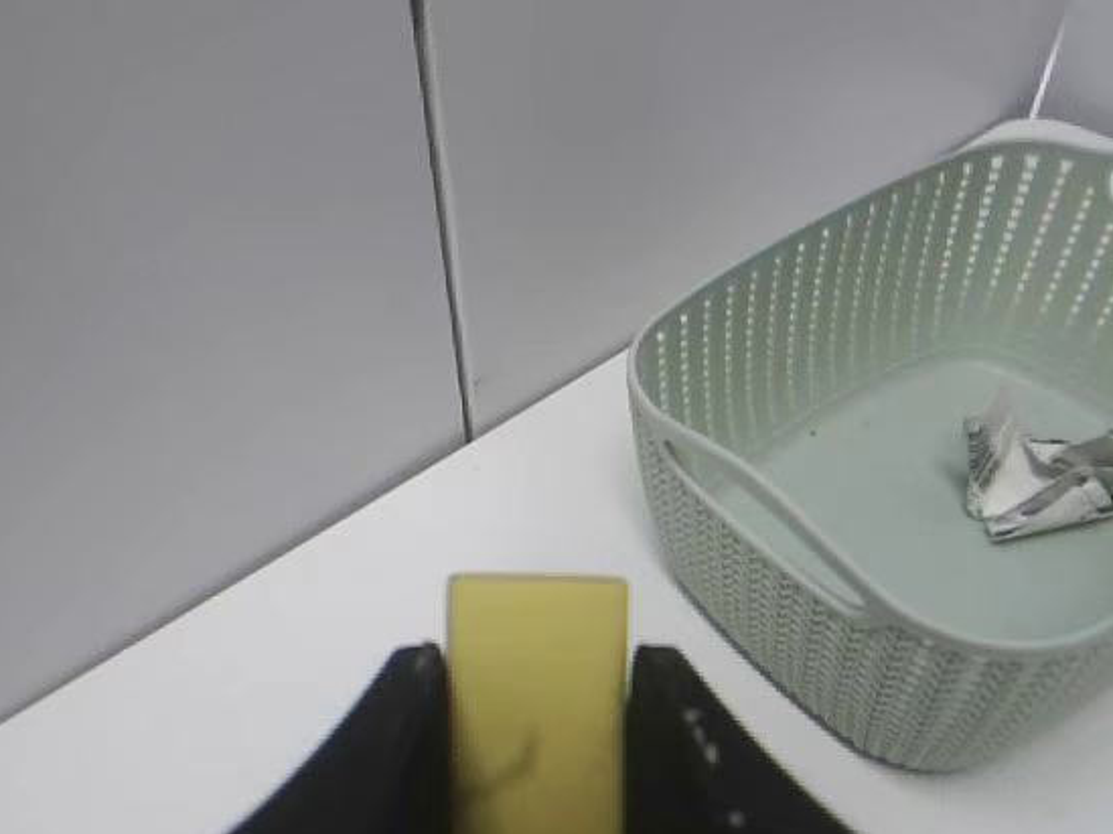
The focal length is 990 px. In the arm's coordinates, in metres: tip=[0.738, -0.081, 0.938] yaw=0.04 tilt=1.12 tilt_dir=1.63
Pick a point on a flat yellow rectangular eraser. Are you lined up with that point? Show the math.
Flat yellow rectangular eraser: pixel (538, 721)
Where the gripper would land, going straight down: (535, 744)
Offset right in the image ≈ 0.001 m
Offset up in the image ≈ -0.001 m
Image right, in the arm's axes = (cos(yaw), sin(yaw)) = (cos(0.04), sin(0.04)) = (0.999, 0.040)
Image up, in the arm's axes = (-sin(yaw), cos(yaw)) = (-0.040, 0.999)
Move = offset right * image right + offset up * image up = 0.001 * (0.999, 0.040) + (-0.001) * (-0.040, 0.999) = (0.001, -0.001) m
New position = tip + move = (0.738, -0.081) + (0.001, -0.001) = (0.739, -0.082) m
Distance to move = sqrt(0.001^2 + (-0.001)^2) = 0.001 m
Lined up (within 0.02 m)? 0.001 < 0.02, so yes
